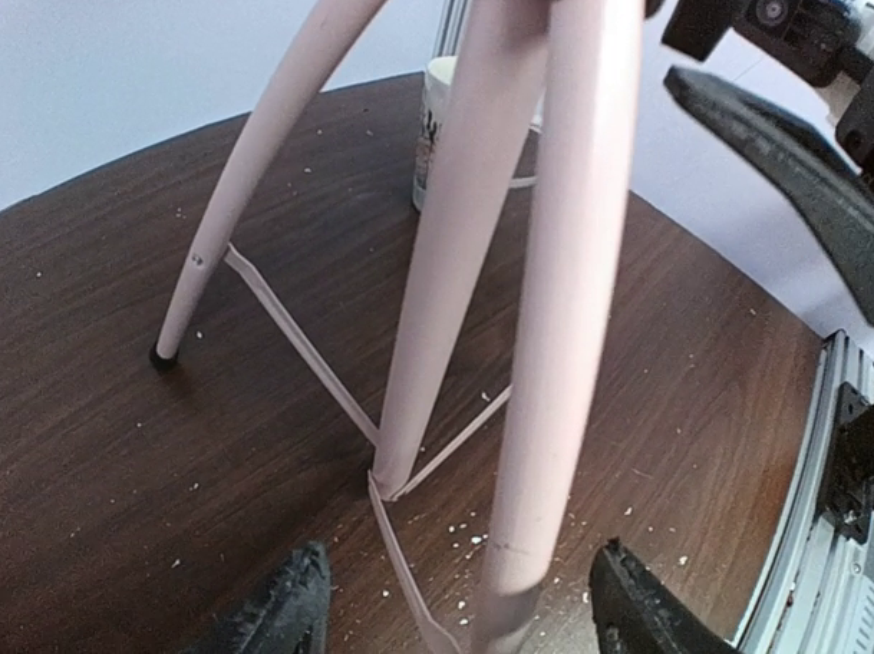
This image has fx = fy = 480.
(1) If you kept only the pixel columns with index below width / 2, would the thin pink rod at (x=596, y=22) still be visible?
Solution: no
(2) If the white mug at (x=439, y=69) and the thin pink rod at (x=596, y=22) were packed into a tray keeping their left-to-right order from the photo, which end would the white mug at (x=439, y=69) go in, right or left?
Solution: left
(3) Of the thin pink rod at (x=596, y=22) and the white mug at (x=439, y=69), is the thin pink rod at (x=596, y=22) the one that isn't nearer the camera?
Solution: no
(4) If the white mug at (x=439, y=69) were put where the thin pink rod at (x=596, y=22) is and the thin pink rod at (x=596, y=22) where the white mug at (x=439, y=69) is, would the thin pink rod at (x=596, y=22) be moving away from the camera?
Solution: yes
